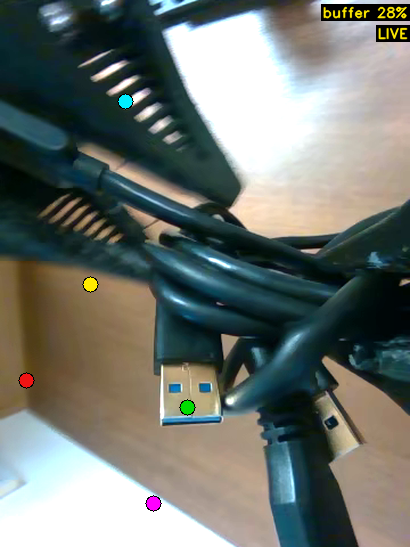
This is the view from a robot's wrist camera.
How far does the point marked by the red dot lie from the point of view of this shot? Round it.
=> 88 cm
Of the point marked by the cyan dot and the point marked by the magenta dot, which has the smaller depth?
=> The point marked by the cyan dot
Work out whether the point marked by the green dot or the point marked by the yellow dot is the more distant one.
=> The point marked by the yellow dot
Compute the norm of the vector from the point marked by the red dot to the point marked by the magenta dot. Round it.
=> 45 cm
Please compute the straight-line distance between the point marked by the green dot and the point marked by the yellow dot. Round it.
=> 63 cm
